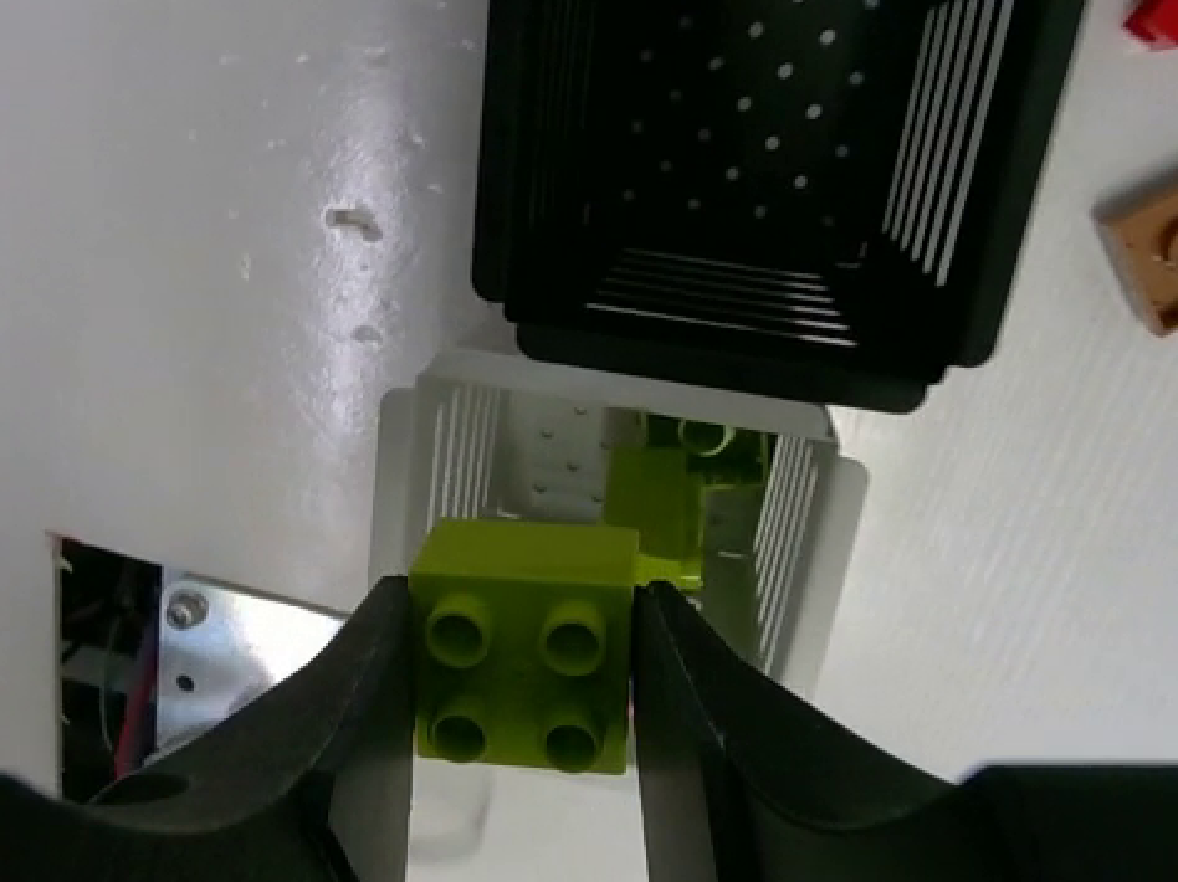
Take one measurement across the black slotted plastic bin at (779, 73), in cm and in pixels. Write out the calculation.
True size ≈ 8.5 cm
Opposite edges: (484, 100), (1047, 137)
Size in the image = √((1047 − 484)² + (137 − 100)²) = 564 px
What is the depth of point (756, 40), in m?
0.238
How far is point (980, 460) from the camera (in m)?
0.265
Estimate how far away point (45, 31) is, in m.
0.261
